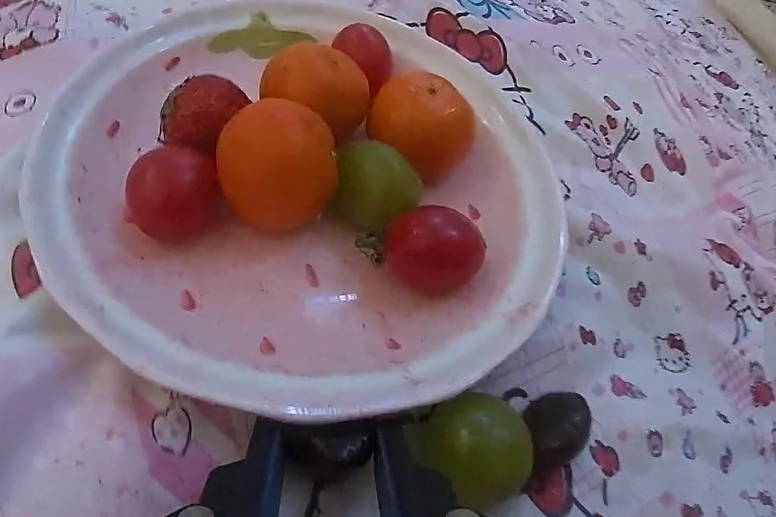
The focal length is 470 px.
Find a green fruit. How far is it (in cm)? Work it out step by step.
Position in the image: (376, 182)
Edges: (333, 205), (405, 160)
Span in pixels = sqrt((405 - 333)^2 + (205 - 160)^2) = 85 px
Actual span ≈ 3.0 cm
Depth = focal length * actual span / span in pixels = 470 * 3.0 / 85 = 16.6 cm
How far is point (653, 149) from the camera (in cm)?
21.0
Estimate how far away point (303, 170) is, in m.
0.139
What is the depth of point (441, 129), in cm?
16.0
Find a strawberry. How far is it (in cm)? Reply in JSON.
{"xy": [199, 107], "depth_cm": 14.8}
